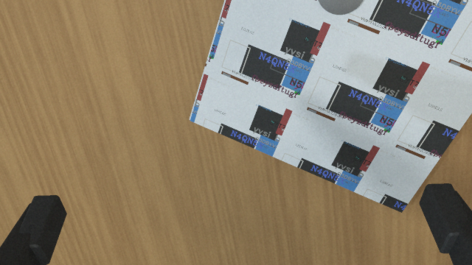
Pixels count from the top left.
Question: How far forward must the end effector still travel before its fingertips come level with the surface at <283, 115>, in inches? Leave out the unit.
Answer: 4.8

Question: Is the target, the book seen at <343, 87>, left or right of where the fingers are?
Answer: right

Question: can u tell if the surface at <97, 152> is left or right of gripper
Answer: left

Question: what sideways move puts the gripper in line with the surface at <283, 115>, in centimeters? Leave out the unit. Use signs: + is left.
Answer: -2.8

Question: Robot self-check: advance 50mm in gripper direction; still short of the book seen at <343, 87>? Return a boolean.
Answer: true

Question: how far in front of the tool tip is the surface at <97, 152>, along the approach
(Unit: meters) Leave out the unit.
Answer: 0.159

